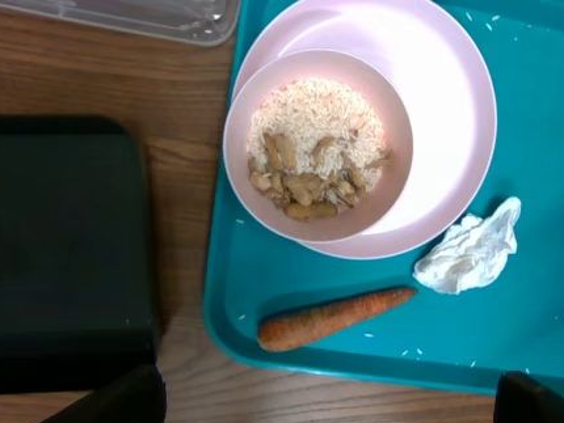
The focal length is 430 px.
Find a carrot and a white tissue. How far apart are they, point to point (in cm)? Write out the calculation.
Carrot: pixel (287, 331), depth ≈ 31.9 cm
White tissue: pixel (463, 263), depth ≈ 32.0 cm
Difference in the image plane ≈ 14.1 cm
Depth difference = 32.0 - 31.9 = 0.1 cm
Straight-line distance = sqrt(difference in the image plane^2 + depth difference^2) = sqrt(14.1^2 + 0.1^2) = 14.1 cm
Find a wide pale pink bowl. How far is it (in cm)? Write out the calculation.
Pixel: (325, 64)
Opposite edges: (318, 50), (318, 241)
Apparent size = 241 - 50 = 191 px
True size ≈ 12.1 cm
Distance = focal length * true size / apparent size = 430 * 12.1 / 191 = 27.2 cm
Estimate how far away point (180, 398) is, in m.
0.346
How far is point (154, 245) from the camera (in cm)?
31.9
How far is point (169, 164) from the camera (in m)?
0.309
